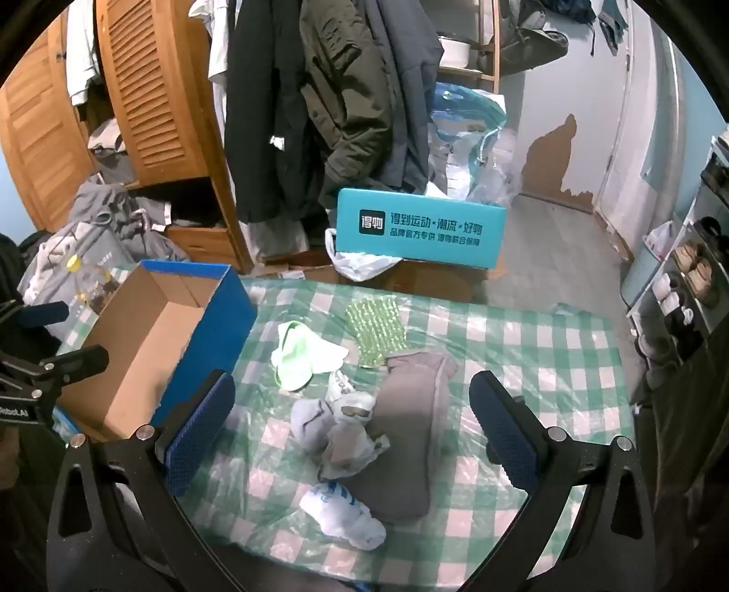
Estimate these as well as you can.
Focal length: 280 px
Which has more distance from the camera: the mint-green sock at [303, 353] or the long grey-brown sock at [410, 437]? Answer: The mint-green sock
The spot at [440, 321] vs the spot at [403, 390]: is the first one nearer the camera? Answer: No
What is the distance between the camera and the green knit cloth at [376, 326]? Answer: Roughly 39.4 cm
